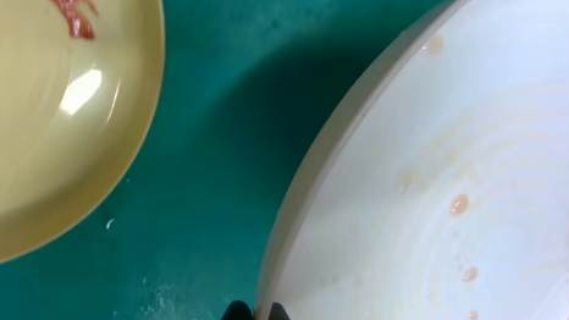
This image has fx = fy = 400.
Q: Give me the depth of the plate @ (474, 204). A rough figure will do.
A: about 10 centimetres
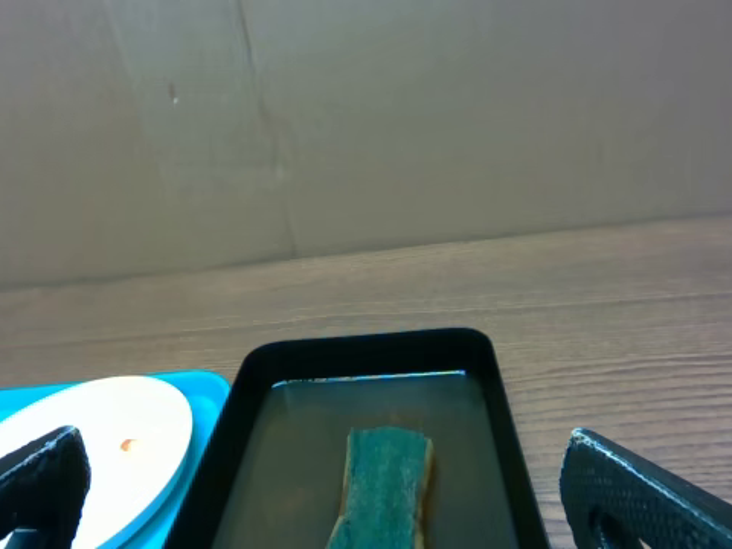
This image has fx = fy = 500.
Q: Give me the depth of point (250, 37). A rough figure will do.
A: about 52 centimetres
